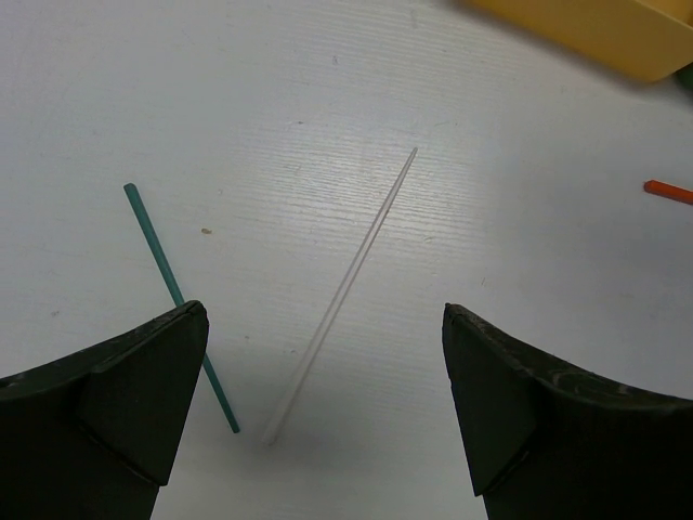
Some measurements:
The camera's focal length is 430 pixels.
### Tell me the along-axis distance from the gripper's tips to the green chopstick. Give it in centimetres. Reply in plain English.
14.7 cm ahead.

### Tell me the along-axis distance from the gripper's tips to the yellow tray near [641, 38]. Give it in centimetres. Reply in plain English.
20.3 cm ahead.

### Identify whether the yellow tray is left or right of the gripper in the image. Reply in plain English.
Right!

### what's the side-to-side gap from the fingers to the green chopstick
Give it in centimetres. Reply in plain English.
Approximately 14.2 cm to the left.

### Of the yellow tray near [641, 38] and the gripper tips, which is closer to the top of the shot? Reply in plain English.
The yellow tray near [641, 38] is nearer the top of the shot than the gripper tips.

